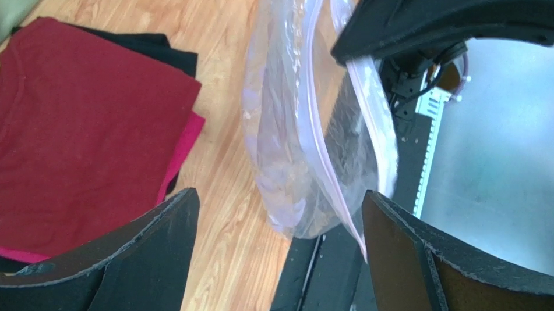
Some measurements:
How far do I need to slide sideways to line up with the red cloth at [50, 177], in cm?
left by 25.5 centimeters

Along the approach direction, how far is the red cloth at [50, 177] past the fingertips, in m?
0.158 meters

